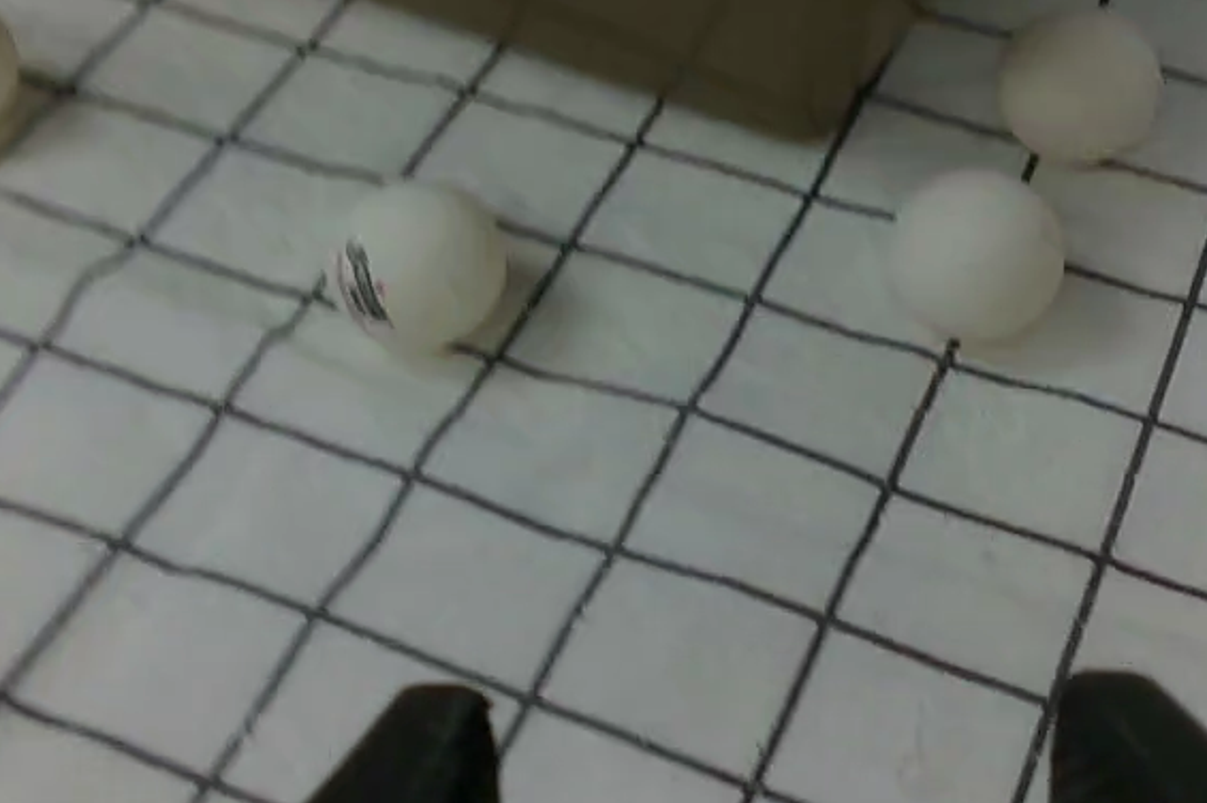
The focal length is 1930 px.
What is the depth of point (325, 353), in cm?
43.9
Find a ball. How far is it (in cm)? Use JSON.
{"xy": [979, 250], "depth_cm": 42.4}
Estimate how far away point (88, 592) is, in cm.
39.4
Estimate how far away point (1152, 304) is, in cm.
45.6
